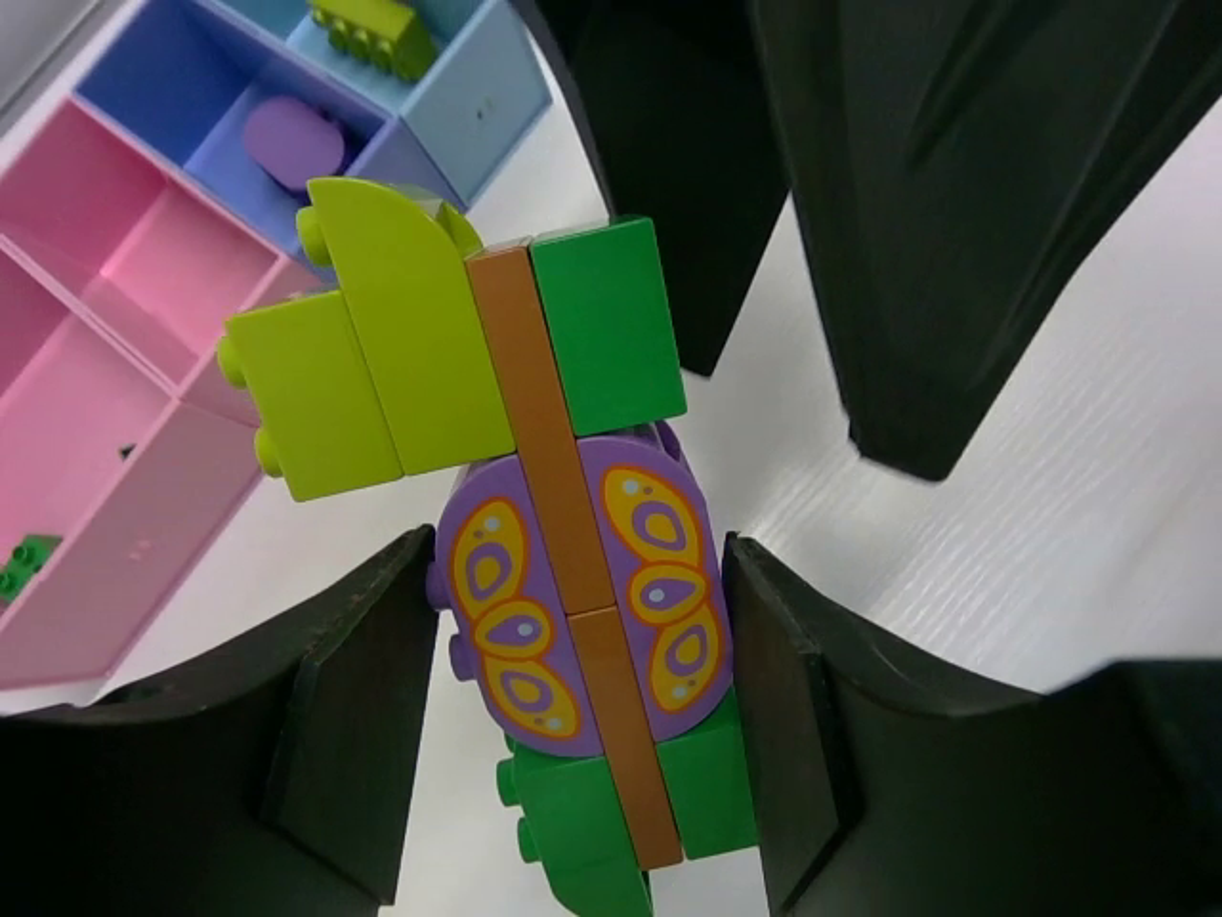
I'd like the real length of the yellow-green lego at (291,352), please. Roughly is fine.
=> Best guess, 3 centimeters.
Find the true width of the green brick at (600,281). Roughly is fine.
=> Looks like 2 centimeters.
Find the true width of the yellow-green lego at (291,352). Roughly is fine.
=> 2 centimeters or so.
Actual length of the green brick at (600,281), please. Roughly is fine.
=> That's around 3 centimeters.
